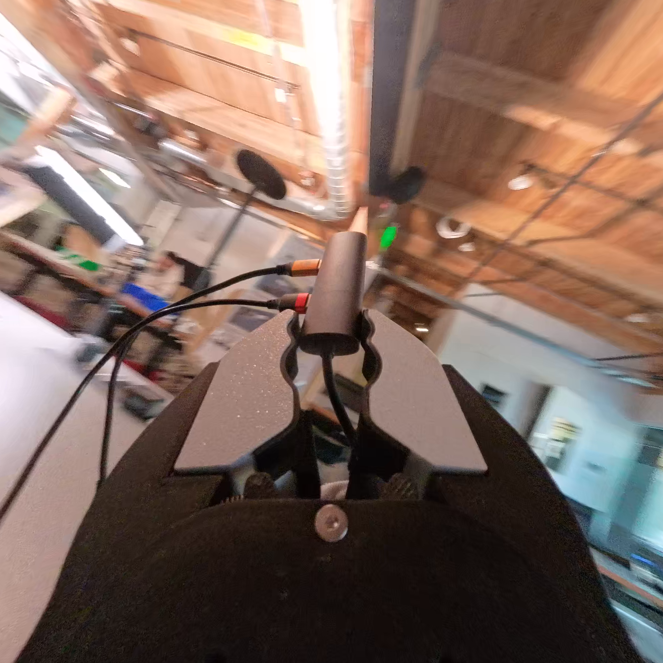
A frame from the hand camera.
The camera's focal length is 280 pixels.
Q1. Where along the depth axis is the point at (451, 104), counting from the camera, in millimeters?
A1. 2379 millimeters.

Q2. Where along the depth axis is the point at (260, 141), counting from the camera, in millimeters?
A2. 3547 millimeters.

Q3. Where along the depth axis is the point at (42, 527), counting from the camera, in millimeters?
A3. 299 millimeters.

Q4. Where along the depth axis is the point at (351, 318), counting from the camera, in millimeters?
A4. 134 millimeters.

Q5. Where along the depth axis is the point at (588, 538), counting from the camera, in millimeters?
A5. 2188 millimeters.

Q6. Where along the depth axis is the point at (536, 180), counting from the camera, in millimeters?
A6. 2644 millimeters.

